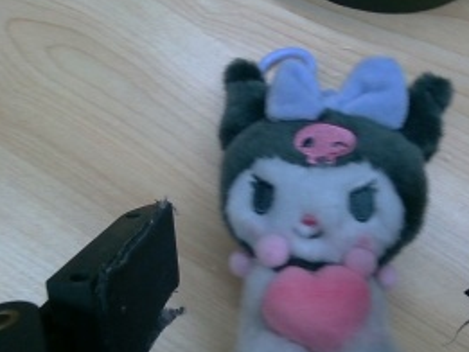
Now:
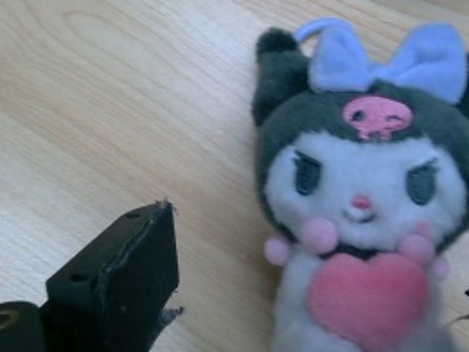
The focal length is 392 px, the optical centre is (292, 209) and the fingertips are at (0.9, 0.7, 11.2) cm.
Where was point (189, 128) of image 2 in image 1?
[163, 151]
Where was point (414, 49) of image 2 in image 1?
[359, 81]
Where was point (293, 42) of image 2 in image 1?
[257, 71]
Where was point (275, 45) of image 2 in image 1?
[240, 75]
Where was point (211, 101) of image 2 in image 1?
[183, 126]
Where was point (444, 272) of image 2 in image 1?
[393, 280]
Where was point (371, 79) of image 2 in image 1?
[321, 108]
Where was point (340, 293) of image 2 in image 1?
[289, 302]
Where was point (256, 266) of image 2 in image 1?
[225, 277]
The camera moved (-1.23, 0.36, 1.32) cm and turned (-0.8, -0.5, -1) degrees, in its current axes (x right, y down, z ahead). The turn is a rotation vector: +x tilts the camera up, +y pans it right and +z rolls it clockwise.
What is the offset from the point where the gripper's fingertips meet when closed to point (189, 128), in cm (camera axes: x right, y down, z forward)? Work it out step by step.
Match in image 1: (163, 151)
Lens distortion: small
Corrected for the turn = (163, 151) rotated by (0.8, 0.5, 1) degrees = (168, 143)
Disparity in x = 168 - 189 = -21 px
Pixels from centre = 168 - 292 = -124 px
Depth = (focal length * move right - pixels from centre * move ahead) / disparity = (392 * (-1.23) - (-124) * 1.32) / (-21) = (-482.16 - (-163.68)) / (-21) = -318.48 / (-21) = 15.2 cm
Right of the camera = (x - centre x) * depth / focal length = (189 - 292) * 15.2 / 392 = -4.0 cm
Down from the camera = (y - centre y) * depth / focal length = (128 - 209) * 15.2 / 392 = -3.1 cm
Offset = (right, down, depth) - fingertips = (-4.0, -3.1, 15.2) - (0.9, 0.7, 11.2) = (-4.9, -3.8, 4.0) cm
Between the fingers? no
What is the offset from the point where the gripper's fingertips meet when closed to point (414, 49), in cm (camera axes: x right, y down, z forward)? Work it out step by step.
Match in image 1: (359, 81)
Lens distortion: small
Corrected for the turn = (359, 81) rotated by (0.8, 0.5, 1) degrees = (365, 76)
Disparity in x = 365 - 414 = -49 px
Pixels from centre = 365 - 292 = 73 px
Depth = (focal length * move right - pixels from centre * move ahead) / disparity = (392 * (-1.23) - 73 * 1.32) / (-49) = (-482.16 - 96.36) / (-49) = -578.52 / (-49) = 11.8 cm
Right of the camera = (x - centre x) * depth / focal length = (414 - 292) * 11.8 / 392 = 3.7 cm
Down from the camera = (y - centre y) * depth / focal length = (49 - 209) * 11.8 / 392 = -4.8 cm
Offset = (right, down, depth) - fingertips = (3.7, -4.8, 11.8) - (0.9, 0.7, 11.2) = (2.8, -5.5, 0.6) cm
Between the fingers? no
